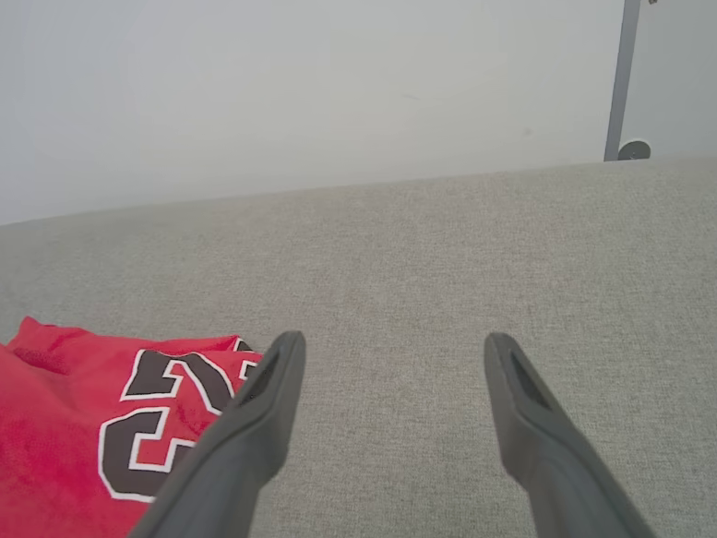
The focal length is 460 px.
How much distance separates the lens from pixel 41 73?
2.160 ft

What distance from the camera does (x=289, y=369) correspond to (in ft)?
0.313

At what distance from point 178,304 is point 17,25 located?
0.537m

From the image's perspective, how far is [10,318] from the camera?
0.409 meters

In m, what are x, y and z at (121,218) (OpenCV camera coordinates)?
(-0.265, -0.057, 0.529)

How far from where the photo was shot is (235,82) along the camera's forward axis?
2.034 feet

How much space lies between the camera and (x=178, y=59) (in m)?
0.614

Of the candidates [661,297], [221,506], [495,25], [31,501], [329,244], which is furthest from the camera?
[495,25]

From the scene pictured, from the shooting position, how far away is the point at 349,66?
578 mm

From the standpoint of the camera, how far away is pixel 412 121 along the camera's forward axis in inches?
24.09

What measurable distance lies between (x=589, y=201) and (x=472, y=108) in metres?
0.270

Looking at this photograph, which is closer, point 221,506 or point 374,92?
point 221,506

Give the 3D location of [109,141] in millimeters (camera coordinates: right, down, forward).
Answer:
(-379, -194, 716)

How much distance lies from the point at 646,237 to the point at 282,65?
18.77 inches

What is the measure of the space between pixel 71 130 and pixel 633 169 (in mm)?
765

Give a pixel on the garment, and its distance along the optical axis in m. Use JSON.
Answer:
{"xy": [30, 450], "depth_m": 0.233}

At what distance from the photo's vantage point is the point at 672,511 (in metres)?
0.189

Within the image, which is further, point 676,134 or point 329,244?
point 676,134
